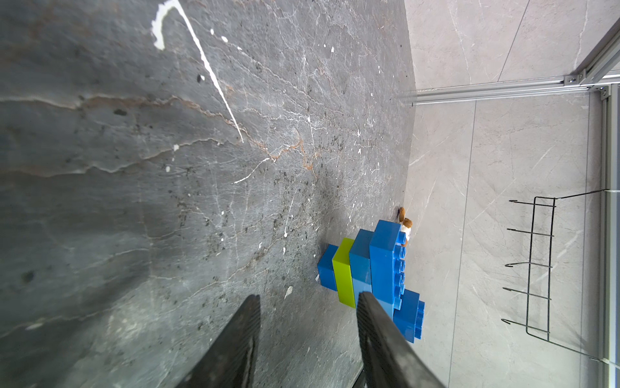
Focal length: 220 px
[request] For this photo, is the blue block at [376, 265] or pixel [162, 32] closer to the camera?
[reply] Pixel [162, 32]
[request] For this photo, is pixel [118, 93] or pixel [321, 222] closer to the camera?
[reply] Pixel [118, 93]
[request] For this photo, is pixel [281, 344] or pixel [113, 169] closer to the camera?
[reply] Pixel [113, 169]
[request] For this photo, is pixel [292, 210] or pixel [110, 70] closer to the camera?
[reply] Pixel [110, 70]
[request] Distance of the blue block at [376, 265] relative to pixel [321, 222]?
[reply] 67mm
